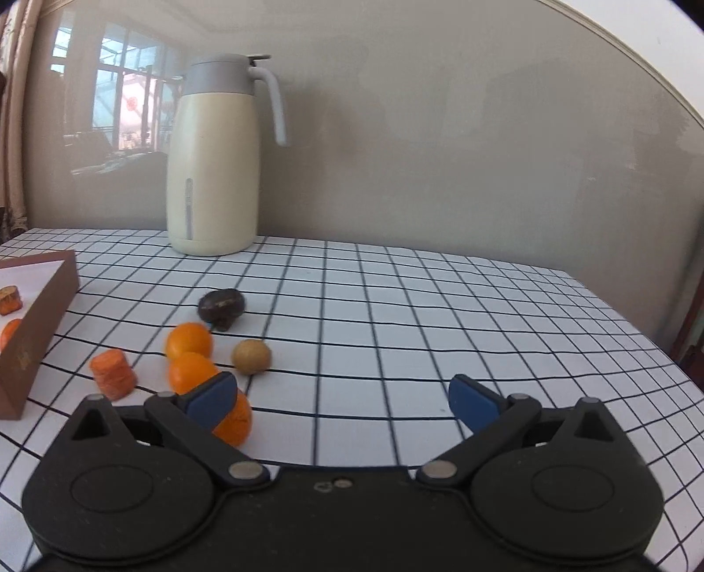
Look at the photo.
The picture puts the dark fruit located at x=221, y=307 at a depth of 10 inches.
Comparing the spot at x=145, y=303 with the spot at x=69, y=375, the nearer to the camera is the spot at x=69, y=375.
Of the spot at x=223, y=259 and the tan round fruit located at x=251, y=357, the camera is farther from the spot at x=223, y=259.
Out of the spot at x=441, y=258 and the spot at x=370, y=327, the one further from the camera is the spot at x=441, y=258.
Checking the spot at x=573, y=381 against the spot at x=484, y=209, the one with less depth is the spot at x=573, y=381.
The direct distance between the dark fruit located at x=221, y=307 and the spot at x=69, y=375 works out to 5 inches.
